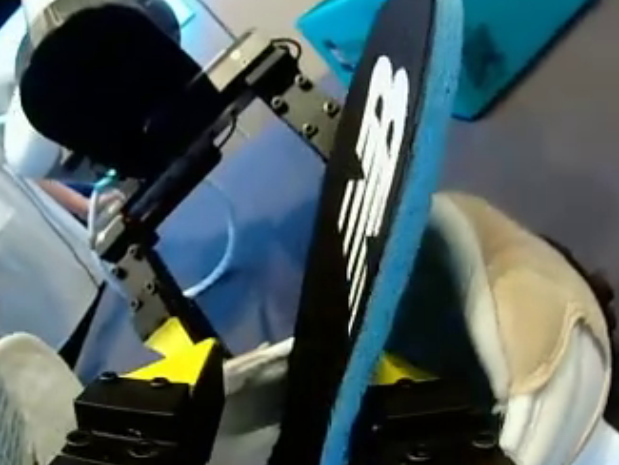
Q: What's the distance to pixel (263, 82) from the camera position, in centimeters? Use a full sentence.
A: From where the picture was taken, pixel (263, 82) is about 16.1 cm away.
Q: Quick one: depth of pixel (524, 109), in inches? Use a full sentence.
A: From the viewpoint of this photo, pixel (524, 109) is 10.9 in away.
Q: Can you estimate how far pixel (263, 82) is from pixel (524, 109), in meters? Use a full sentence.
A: The distance from pixel (524, 109) to pixel (263, 82) is 0.226 m.
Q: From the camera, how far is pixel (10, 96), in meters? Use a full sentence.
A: Along the camera's viewing axis, pixel (10, 96) is 0.502 m out.
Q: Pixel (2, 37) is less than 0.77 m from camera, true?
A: no
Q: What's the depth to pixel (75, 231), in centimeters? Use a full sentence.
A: In camera coordinates, pixel (75, 231) has a depth of 84.2 cm.
